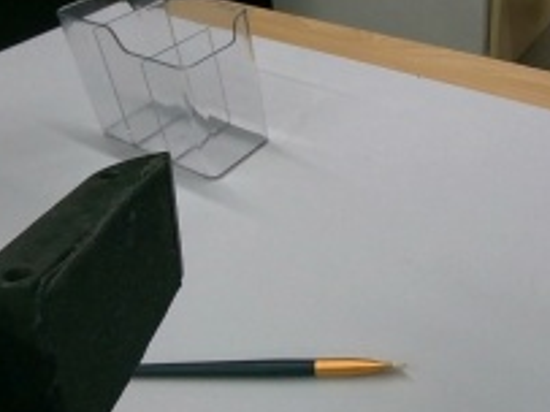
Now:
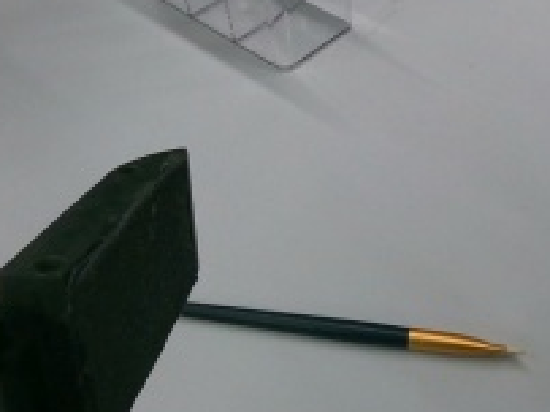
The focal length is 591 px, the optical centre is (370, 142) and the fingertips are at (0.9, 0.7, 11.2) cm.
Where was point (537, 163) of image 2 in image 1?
[420, 227]
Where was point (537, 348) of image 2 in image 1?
[418, 362]
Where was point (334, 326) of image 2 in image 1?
[252, 367]
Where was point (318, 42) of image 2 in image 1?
[241, 154]
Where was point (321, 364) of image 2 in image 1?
[242, 398]
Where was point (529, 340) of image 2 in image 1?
[411, 356]
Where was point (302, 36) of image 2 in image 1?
[227, 152]
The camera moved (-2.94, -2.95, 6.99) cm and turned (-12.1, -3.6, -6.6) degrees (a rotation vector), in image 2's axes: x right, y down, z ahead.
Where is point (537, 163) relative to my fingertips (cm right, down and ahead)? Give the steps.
Match in image 1: (420, 227)
Lens distortion: small
With the camera's turn undone = (420, 227) rotated by (12.1, 3.6, 6.6) degrees = (454, 109)
Disparity in x = 454 - 537 = -83 px
Pixels from centre = 454 - 370 = 84 px
Depth = (focal length · move right - pixels from centre · move ahead) / disparity = (591 · (-2.94) - 84 · 6.99) / (-83) = (-1737.54 - 587.16) / (-83) = -2324.7 / (-83) = 28.0 cm
Right of the camera = (x - centre x) · depth / focal length = (537 - 370) · 28.0 / 591 = 7.9 cm
Down from the camera = (y - centre y) · depth / focal length = (163 - 142) · 28.0 / 591 = 1.0 cm
From the fingertips = (right, down, depth) - fingertips = (7.9, 1.0, 28.0) - (0.9, 0.7, 11.2) = (7.0, 0.3, 16.8) cm
Between the fingers? no
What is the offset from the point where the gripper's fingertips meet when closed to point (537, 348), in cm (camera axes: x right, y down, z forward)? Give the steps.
Match in image 1: (418, 362)
Lens distortion: small
With the camera's turn undone = (418, 362) rotated by (12.1, 3.6, 6.6) degrees = (435, 235)
Disparity in y = 235 - 348 = -113 px
Pixels from centre = 235 - 142 = 93 px
Depth = (focal length · move down - pixels from centre · move ahead) / disparity = (591 · (-2.95) - 93 · 6.99) / (-113) = (-1743.45 - 650.07) / (-113) = -2393.52 / (-113) = 21.2 cm
Right of the camera = (x - centre x) · depth / focal length = (537 - 370) · 21.2 / 591 = 6.0 cm
Down from the camera = (y - centre y) · depth / focal length = (348 - 142) · 21.2 / 591 = 7.4 cm
From the fingertips = (right, down, depth) - fingertips = (6.0, 7.4, 21.2) - (0.9, 0.7, 11.2) = (5.1, 6.7, 10.0) cm
Between the fingers? no
